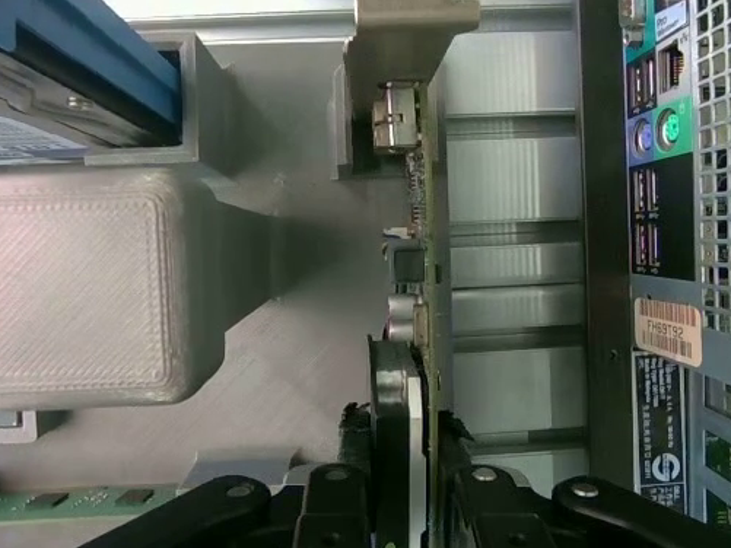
Relative to the camera, is the spot at pixel (668, 488) farther off than the spot at pixel (412, 8)?
Yes.
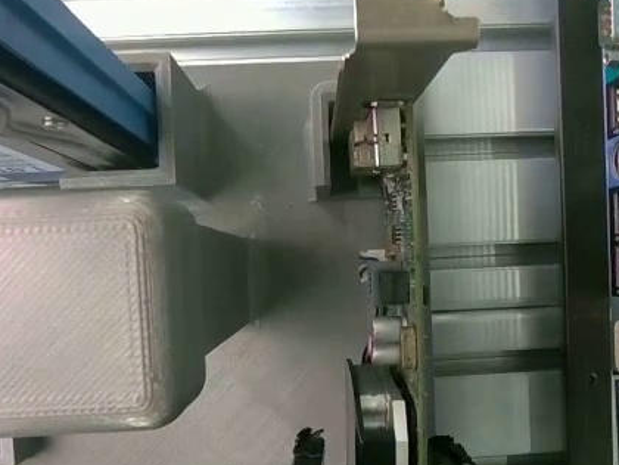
Relative to the camera, is the gpu at (383, 408) farther off than the spot at pixel (133, 260)?
Yes.
